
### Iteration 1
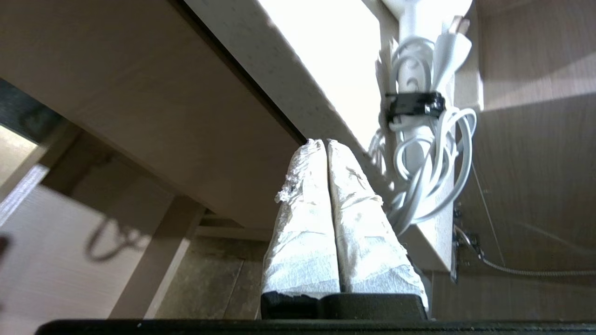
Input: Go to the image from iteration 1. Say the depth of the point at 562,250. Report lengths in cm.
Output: About 80.8 cm.
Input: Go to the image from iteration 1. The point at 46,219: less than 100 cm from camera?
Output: Yep.

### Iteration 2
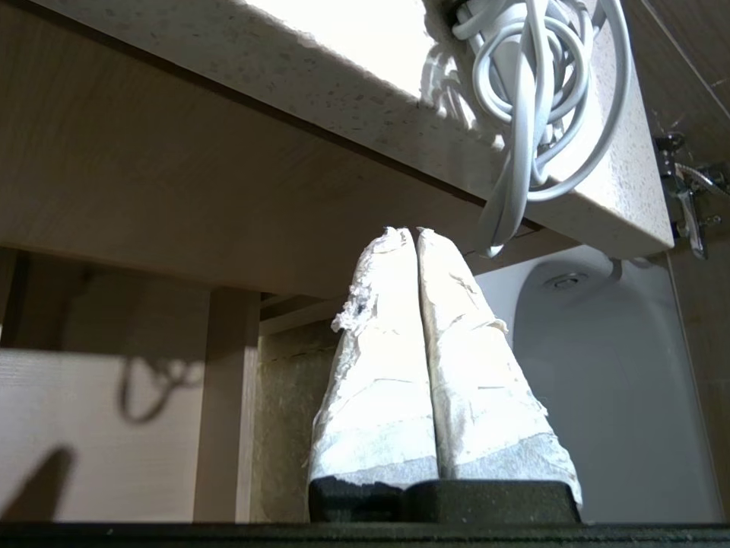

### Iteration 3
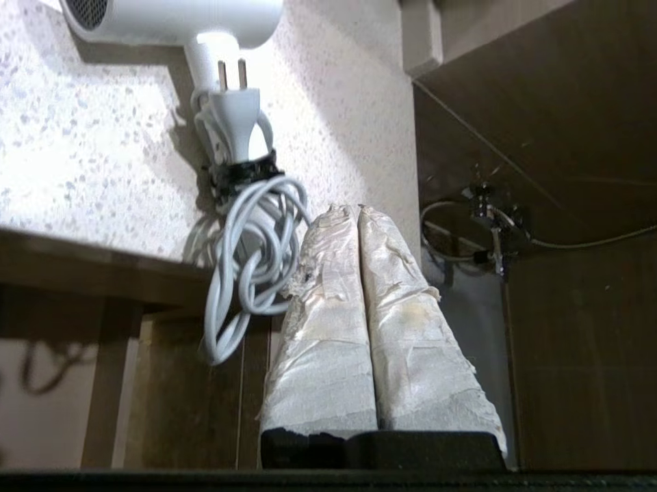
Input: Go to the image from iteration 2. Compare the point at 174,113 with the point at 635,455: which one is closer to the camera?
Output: The point at 174,113.
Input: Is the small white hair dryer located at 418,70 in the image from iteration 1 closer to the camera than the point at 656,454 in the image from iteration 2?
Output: Yep.

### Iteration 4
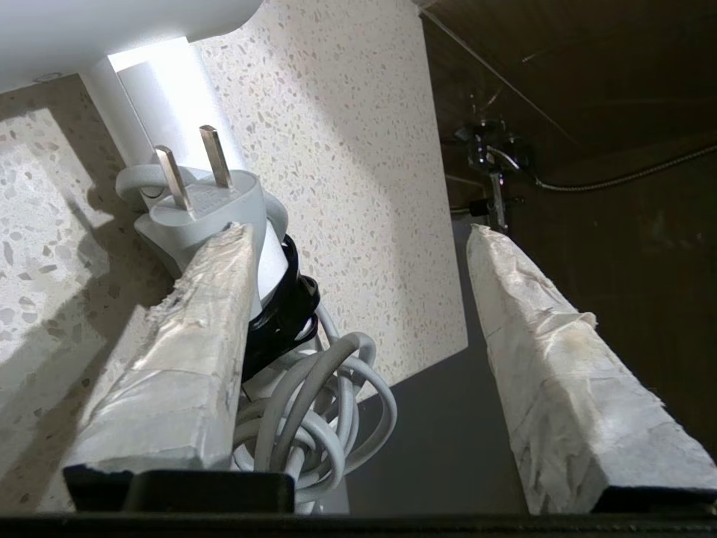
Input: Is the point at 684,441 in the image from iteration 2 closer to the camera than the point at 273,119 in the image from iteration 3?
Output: Nope.
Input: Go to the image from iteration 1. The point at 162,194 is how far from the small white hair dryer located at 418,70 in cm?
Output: About 68.7 cm.
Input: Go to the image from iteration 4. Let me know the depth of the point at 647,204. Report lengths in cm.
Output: About 106.3 cm.
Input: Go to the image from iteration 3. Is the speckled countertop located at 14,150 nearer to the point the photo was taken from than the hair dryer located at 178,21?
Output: Yep.
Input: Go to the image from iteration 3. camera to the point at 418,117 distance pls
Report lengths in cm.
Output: About 59.2 cm.
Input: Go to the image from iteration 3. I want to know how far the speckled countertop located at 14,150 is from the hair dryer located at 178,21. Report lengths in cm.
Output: About 10.8 cm.
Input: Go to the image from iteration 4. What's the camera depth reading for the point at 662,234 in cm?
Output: About 105.5 cm.
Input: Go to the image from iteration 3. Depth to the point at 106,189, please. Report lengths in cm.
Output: About 23.4 cm.
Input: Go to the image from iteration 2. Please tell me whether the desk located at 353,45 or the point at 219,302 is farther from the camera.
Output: The point at 219,302.
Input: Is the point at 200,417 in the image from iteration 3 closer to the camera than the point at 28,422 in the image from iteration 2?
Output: Nope.
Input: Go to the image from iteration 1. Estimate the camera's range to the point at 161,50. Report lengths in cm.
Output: About 20.7 cm.
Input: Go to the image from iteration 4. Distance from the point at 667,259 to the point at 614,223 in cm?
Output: About 12.5 cm.
